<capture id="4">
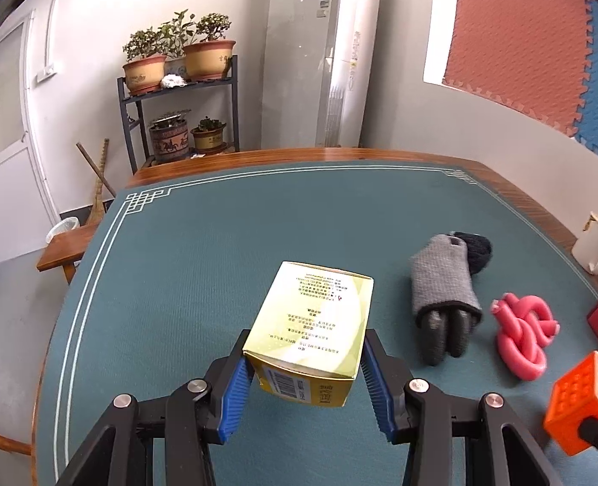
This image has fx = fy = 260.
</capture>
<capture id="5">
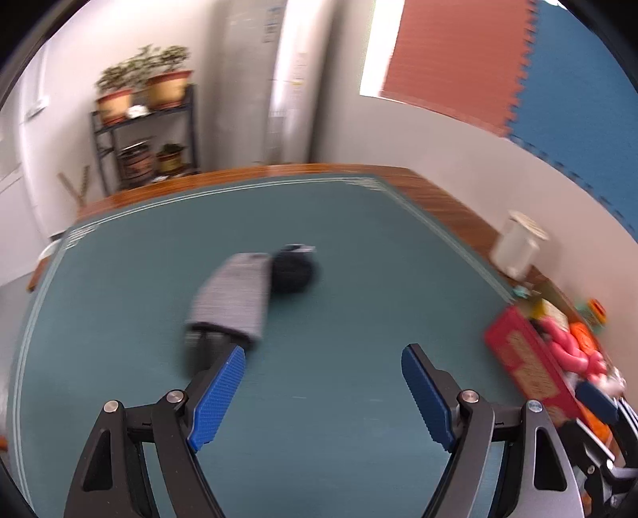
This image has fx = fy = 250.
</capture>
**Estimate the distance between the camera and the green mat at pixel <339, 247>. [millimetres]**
334 millimetres

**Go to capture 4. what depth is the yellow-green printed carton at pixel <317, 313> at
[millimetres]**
102 millimetres

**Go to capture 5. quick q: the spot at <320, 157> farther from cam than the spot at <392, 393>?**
yes

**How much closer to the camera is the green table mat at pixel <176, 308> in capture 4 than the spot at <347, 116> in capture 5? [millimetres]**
773 millimetres

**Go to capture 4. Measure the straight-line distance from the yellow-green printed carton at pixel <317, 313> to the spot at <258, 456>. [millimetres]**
103 millimetres

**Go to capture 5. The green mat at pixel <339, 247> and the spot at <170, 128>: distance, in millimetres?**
1487 millimetres

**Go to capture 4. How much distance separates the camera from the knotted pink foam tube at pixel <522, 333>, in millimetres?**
157 millimetres

